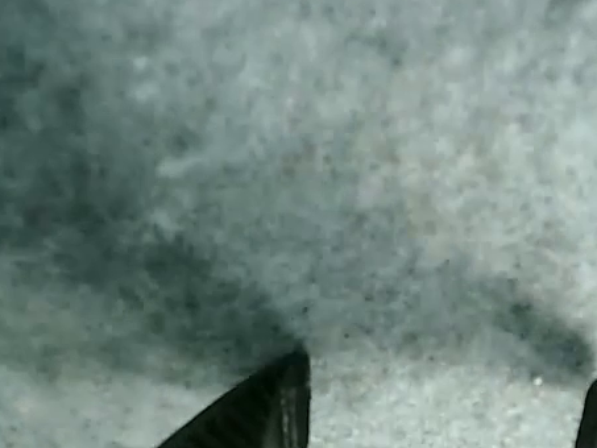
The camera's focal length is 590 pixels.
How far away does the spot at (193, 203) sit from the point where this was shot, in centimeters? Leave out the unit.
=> 11
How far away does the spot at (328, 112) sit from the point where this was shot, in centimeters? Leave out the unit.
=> 10
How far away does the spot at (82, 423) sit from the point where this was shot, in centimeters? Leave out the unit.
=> 13
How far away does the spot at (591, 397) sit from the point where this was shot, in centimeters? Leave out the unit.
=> 11
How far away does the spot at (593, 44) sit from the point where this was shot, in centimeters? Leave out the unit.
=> 9
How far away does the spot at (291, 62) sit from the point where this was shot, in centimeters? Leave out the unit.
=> 10
